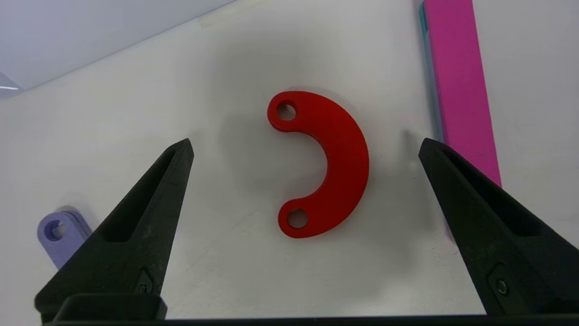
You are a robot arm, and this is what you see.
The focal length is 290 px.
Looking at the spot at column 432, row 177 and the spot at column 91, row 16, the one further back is the spot at column 91, row 16.
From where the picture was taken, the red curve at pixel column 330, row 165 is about 0.135 meters away.
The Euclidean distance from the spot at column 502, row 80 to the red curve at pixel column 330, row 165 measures 0.093 meters.
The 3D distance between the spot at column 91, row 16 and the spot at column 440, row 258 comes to 0.199 meters.
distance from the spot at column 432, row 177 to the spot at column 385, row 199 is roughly 0.031 meters
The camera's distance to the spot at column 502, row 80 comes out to 0.139 meters.
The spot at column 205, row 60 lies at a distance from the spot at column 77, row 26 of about 0.061 meters.
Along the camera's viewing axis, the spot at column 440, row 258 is 0.134 meters out.
